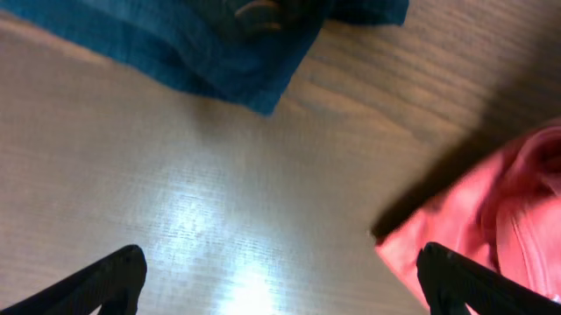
To grasp the cloth located at (152, 34), the jaws have to slide left.
Viewed through the wrist-mounted camera, the cloth located at (152, 34) is displaced vertically from the gripper's boresight by 6.4 centimetres up.
